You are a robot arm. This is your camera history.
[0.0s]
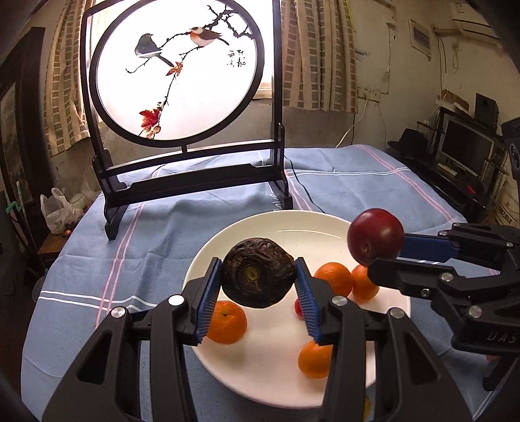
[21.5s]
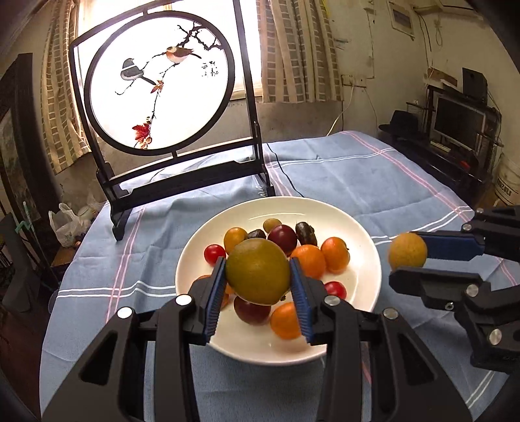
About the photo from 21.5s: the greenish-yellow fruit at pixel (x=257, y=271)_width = 1.4 inches
